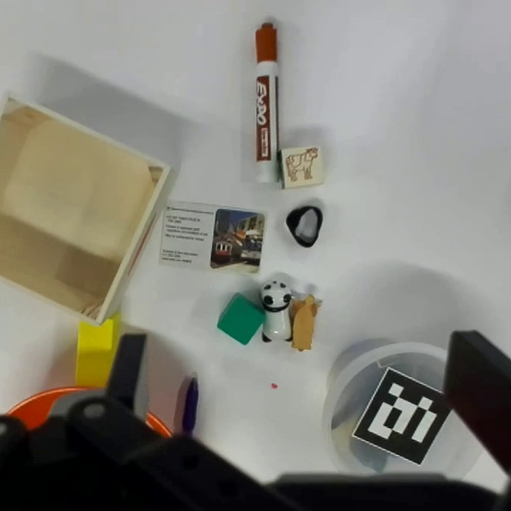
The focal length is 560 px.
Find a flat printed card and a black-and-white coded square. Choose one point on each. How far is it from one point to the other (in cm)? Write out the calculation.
Flat printed card: pixel (212, 237), depth: about 47.5 cm
Black-and-white coded square: pixel (400, 414), depth: about 40.7 cm
Offset in the image plane: about 19.0 cm
Depth offset = 47.5 - 40.7 = 6.8 cm
Total distance = sqrt(offset in the image plane^2 + depth offset^2) = sqrt(19.0^2 + 6.8^2) = 20.2 cm
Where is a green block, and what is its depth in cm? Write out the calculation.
Location: (241, 318)
Edge pixels: (230, 336), (252, 302)
Size in pixels = sqrt((252 - 230)^2 + (336 - 302)^2) = 40 px
Actual size: about 3.4 cm
Distance = focal length * actual size / size in pixels = 560 * 3.4 / 40 = 47.6 cm
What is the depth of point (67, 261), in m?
0.483
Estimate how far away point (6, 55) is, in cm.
46.1
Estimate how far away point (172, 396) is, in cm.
50.5
